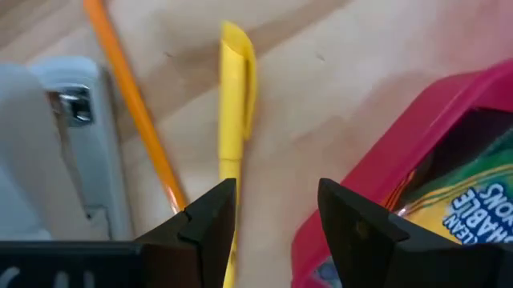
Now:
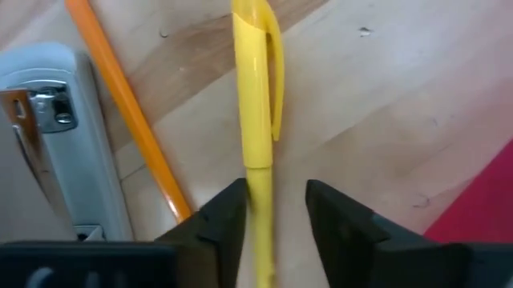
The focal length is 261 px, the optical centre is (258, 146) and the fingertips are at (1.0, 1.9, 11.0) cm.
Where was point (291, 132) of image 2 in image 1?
[261, 134]
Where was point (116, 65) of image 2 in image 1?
[129, 75]
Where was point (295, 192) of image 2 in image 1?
[261, 181]
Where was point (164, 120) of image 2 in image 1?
[166, 119]
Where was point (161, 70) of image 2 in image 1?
[166, 81]
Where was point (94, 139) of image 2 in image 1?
[106, 134]
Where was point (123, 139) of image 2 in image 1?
[127, 134]
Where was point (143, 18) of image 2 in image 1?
[154, 41]
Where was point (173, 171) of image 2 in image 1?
[170, 163]
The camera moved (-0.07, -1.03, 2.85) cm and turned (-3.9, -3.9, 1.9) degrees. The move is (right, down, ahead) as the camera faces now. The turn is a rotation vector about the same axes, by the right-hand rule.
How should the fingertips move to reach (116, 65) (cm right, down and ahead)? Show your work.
In image 1: (129, 75)
Lens distortion: small
Without the rotation = (129, 75) rotated by (3.9, 3.9, -1.9) degrees = (146, 62)
Disparity in x = 146 − 116 = 30 px
Pixels from centre = 146 − 258 = -112 px
Depth = (focal length × move right − pixels from centre × move ahead) / disparity = (261 × (-0.07) − (-112) × 2.85) / 30 = (-18.27 − (-319.2)) / 30 = 300.93 / 30 = 10.0 cm
Right of the camera = (x − centre x) × depth / focal length = (116 − 258) × 10.0 / 261 = -5.4 cm
Down from the camera = (y − centre y) × depth / focal length = (65 − 146) × 10.0 / 261 = -3.1 cm
Offset = (right, down, depth) − fingertips = (-5.4, -3.1, 10.0) − (1.0, 1.9, 11.0) = (-6.4, -5.0, -1.0) cm
Between the fingers? no
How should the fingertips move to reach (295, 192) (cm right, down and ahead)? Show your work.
In image 1: (261, 181)
Lens distortion: small
Without the rotation = (261, 181) rotated by (3.9, 3.9, -1.9) degrees = (280, 163)
Disparity in y = 163 − 192 = -29 px
Pixels from centre = 163 − 146 = 17 px
Depth = (focal length × move down − pixels from centre × move ahead) / disparity = (261 × (-1.03) − 17 × 2.85) / (-29) = (-268.83 − 48.45) / (-29) = -317.28 / (-29) = 10.9 cm
Right of the camera = (x − centre x) × depth / focal length = (295 − 258) × 10.9 / 261 = 1.5 cm
Down from the camera = (y − centre y) × depth / focal length = (192 − 146) × 10.9 / 261 = 1.9 cm
Offset = (right, down, depth) − fingertips = (1.5, 1.9, 10.9) − (1.0, 1.9, 11.0) = (0.5, 0.0, -0.1) cm
Between the fingers? yes
